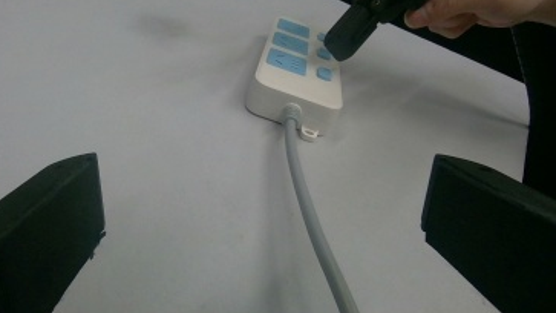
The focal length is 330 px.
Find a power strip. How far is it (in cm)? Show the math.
Pixel: (297, 69)
Edge pixels: (258, 60), (342, 99)
Size in pixels = sqrt((342 - 258)**2 + (99 - 60)**2) = 93 px
Actual size ~ 7.4 cm
Distance from the camera = focal length * actual size / size in pixels = 330 * 7.4 / 93 = 26.3 cm
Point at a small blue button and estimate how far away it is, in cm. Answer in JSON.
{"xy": [325, 74], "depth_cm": 28.4}
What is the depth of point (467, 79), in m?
0.445
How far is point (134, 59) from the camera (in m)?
0.286
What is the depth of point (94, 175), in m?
0.080
